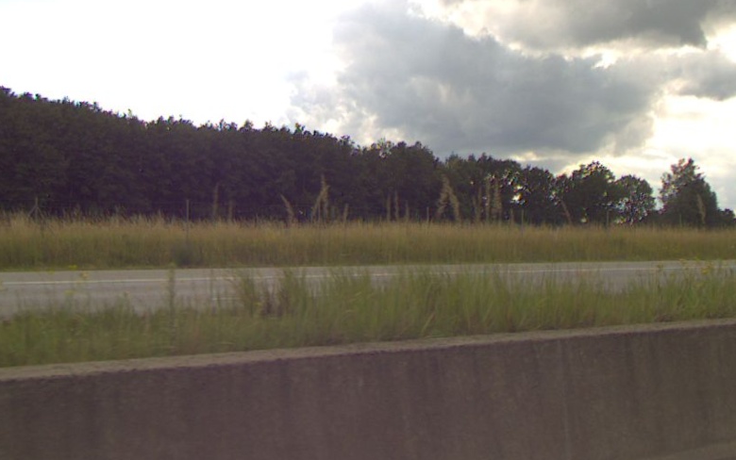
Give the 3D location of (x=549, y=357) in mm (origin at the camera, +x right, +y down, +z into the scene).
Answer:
(836, 574, 4525)

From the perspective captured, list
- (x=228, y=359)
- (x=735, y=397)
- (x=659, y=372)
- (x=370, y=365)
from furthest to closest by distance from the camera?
(x=735, y=397)
(x=659, y=372)
(x=370, y=365)
(x=228, y=359)

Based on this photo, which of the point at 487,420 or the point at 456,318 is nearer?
the point at 487,420

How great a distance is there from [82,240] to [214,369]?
23594mm

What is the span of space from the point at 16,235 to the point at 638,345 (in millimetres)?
22240

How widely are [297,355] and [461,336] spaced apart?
2.82ft

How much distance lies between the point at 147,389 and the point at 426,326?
5.05 ft

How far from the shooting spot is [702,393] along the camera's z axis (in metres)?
5.15

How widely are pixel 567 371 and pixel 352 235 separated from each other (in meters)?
27.7

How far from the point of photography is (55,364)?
3.06m

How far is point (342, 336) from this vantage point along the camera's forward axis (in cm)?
405

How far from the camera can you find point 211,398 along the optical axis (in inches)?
132

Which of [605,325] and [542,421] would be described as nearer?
[542,421]

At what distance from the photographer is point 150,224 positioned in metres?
29.2

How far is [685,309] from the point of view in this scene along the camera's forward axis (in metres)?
5.52

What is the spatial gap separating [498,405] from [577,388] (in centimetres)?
56

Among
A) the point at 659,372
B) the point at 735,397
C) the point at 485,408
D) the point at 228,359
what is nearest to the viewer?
the point at 228,359

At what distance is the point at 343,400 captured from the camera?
372 centimetres

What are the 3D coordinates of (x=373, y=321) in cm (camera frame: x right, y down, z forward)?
(1, 39, 415)

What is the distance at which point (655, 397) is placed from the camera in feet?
16.1

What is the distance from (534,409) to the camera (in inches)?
174

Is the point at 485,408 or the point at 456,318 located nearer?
the point at 485,408

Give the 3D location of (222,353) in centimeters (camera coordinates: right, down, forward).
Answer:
(-55, 45, 346)
